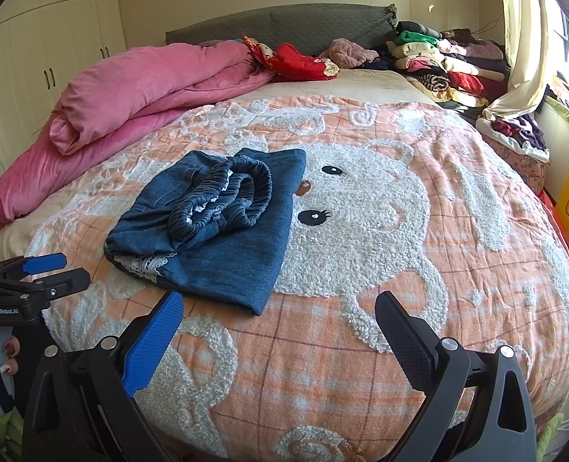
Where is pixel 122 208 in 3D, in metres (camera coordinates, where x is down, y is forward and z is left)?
(-0.035, 0.318, 0.260)

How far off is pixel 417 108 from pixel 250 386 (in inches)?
29.37

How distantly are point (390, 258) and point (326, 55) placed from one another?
1775 millimetres

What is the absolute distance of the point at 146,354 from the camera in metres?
0.068

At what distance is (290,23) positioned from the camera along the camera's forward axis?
143.1cm

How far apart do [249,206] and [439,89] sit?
5.264 feet

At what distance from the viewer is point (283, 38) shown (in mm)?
1526

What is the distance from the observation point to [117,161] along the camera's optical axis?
461 millimetres

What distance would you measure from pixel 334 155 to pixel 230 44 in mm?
916

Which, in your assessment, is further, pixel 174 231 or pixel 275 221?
pixel 275 221

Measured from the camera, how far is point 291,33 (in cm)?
148.7

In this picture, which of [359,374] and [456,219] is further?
[456,219]

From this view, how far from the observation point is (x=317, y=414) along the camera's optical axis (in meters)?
0.136

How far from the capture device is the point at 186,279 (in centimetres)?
19.8

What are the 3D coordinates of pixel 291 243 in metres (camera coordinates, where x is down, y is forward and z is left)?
(0.013, 0.235, -0.007)

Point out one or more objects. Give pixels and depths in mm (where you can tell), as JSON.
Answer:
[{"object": "elastic waistband", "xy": [223, 201], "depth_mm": 221}, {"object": "curtain", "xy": [522, 50]}, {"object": "rolled pink duvet", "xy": [138, 89], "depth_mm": 460}]

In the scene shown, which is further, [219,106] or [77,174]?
[219,106]

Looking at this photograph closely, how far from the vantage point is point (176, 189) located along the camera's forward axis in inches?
10.04
